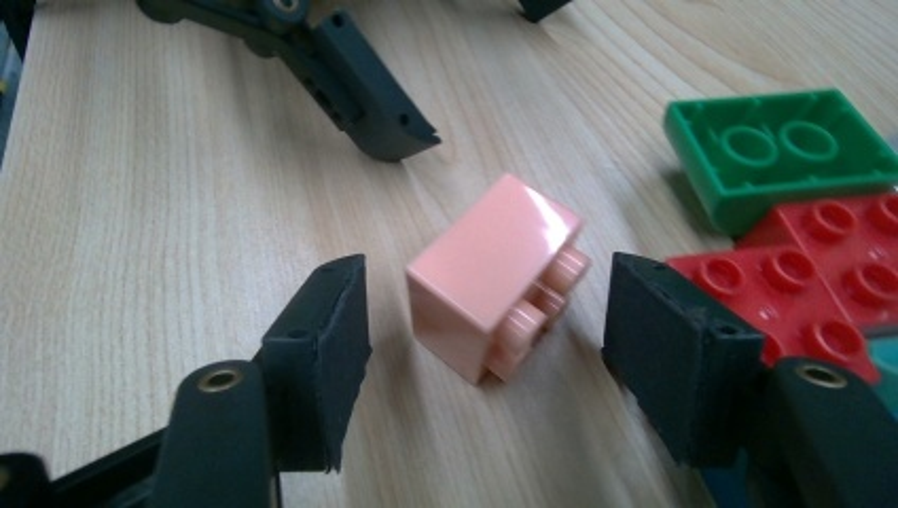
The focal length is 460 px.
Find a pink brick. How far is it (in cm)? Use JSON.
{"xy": [492, 276], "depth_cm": 7.7}
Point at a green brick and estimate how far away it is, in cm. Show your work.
Location: (778, 149)
Opposite edges: (687, 174), (863, 118)
Size in the image = sqrt((863 - 687)**2 + (174 - 118)**2) = 185 px
Real size ~ 4.7 cm
Distance from the camera = focal length * real size / size in the image = 460 * 4.7 / 185 = 11.7 cm
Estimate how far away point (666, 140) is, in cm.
14.5
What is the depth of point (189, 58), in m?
0.162
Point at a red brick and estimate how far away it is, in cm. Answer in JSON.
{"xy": [827, 263], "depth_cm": 10.0}
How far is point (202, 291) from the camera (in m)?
0.115
